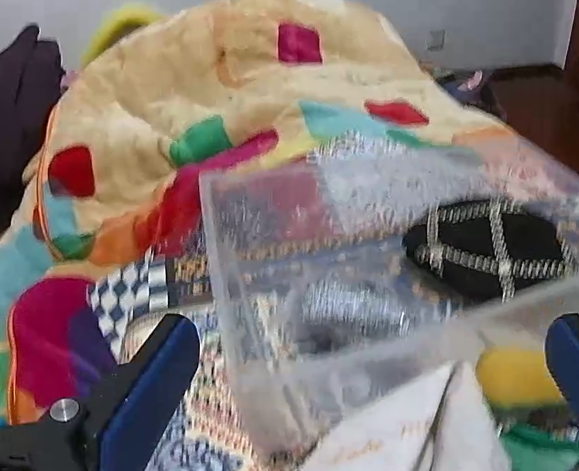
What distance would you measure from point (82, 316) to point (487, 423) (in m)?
0.421

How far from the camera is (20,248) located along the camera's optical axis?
532 millimetres

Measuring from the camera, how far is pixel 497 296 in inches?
9.79

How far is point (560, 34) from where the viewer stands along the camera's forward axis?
1.874 metres

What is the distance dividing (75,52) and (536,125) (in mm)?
1929

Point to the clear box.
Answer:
[373, 363]

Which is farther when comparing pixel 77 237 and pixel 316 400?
pixel 77 237

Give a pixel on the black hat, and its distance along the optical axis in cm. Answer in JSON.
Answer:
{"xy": [487, 246], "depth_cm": 27.3}

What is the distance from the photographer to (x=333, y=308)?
0.753ft

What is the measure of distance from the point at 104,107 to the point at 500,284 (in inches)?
26.85

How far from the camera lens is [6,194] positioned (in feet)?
2.248

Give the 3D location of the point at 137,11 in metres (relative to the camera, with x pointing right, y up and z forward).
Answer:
(-0.562, 0.747, 1.311)

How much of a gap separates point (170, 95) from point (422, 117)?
1.384 ft

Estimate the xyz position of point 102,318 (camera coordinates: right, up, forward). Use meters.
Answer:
(-0.157, -0.070, 0.335)

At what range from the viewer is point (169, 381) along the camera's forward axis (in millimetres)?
95

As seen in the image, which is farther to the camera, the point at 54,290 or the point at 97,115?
the point at 97,115

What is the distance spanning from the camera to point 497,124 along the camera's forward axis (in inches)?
23.24

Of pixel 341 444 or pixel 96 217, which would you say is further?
pixel 96 217

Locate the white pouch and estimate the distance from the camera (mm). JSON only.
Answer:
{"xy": [409, 469], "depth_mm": 138}

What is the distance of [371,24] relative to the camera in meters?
0.823
